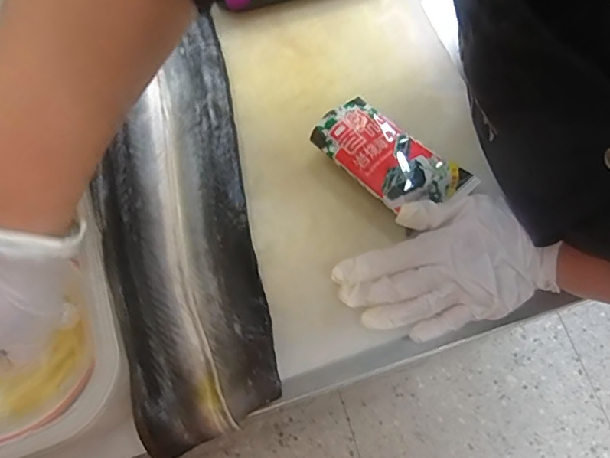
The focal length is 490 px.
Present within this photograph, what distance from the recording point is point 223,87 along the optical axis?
462mm

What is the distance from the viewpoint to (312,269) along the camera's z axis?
0.402m

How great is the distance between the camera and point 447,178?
16.11 inches

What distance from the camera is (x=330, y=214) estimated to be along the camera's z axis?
0.421 m

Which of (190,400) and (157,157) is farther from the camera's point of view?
(157,157)

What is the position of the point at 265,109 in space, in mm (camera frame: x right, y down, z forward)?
(-35, -110, 466)

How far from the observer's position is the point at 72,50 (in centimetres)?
23.8

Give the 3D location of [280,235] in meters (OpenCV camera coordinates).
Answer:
(-0.020, 0.006, 0.414)

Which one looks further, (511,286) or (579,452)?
(579,452)

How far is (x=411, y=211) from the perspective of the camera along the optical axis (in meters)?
0.383

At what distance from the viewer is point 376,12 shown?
1.666 feet

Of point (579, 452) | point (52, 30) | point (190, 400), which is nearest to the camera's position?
point (52, 30)

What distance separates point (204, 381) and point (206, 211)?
134 millimetres

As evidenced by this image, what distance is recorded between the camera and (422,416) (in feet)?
3.652

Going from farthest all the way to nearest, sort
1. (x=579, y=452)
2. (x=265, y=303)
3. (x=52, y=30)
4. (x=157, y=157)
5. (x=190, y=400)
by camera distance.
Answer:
1. (x=579, y=452)
2. (x=157, y=157)
3. (x=265, y=303)
4. (x=190, y=400)
5. (x=52, y=30)

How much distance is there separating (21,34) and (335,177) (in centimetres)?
25.4

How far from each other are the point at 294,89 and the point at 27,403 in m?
0.333

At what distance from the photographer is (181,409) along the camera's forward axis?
1.131 ft

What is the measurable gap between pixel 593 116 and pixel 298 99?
0.959 ft

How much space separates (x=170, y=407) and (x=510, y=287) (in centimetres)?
26.5

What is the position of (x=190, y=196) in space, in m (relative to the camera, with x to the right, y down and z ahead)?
(-0.092, -0.026, 0.413)

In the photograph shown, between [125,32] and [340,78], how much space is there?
10.55 inches

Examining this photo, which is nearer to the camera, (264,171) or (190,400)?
(190,400)
